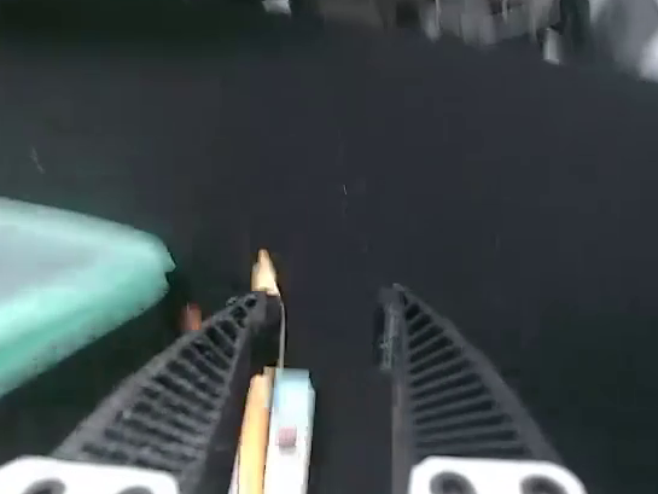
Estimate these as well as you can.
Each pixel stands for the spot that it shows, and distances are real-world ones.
Determine the distance from the spot at (58, 88) to the spot at (298, 91).
=> Best guess: 15.3 centimeters.
How far does the spot at (287, 324) sit from the spot at (269, 19)?
=> Around 22.3 centimeters.
Estimate the true distance between the spot at (15, 168) and the spot at (465, 395).
=> It's about 30.9 centimeters.
Range to the spot at (58, 88)?
=> Roughly 34.4 centimeters.
